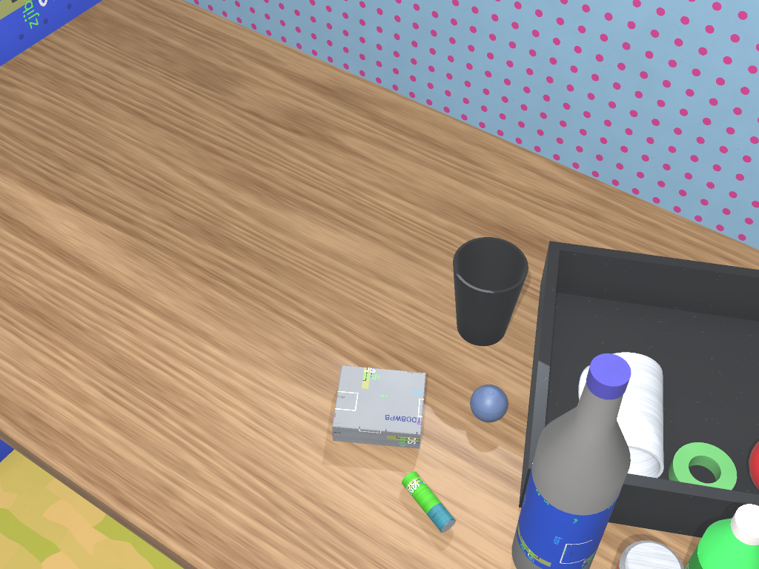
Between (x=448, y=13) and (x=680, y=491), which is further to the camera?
(x=448, y=13)

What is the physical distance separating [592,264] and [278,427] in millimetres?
397

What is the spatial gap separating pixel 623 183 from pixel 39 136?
0.81 meters

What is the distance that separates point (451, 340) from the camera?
3.689 ft

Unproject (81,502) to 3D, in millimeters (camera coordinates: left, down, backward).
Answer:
(542, 398, -1807)

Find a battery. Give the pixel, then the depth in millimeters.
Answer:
(428,501), 970 millimeters

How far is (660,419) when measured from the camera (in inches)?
38.89

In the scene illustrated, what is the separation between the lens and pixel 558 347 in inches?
43.96

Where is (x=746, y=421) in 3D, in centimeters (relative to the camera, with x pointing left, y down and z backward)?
(-39.0, 14.6, -105.4)

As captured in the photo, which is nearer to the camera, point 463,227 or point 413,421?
point 413,421

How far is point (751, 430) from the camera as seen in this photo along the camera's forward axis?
1.05 m

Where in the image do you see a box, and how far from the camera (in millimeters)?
[379, 407], 1029 millimeters

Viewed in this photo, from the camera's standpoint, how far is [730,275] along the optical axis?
1.10 m

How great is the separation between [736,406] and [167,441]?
23.90 inches

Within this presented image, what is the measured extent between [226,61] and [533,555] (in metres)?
0.88

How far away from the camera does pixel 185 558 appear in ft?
3.11

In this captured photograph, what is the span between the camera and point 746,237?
133.0 centimetres

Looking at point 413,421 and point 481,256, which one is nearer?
point 413,421

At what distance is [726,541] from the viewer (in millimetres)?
816
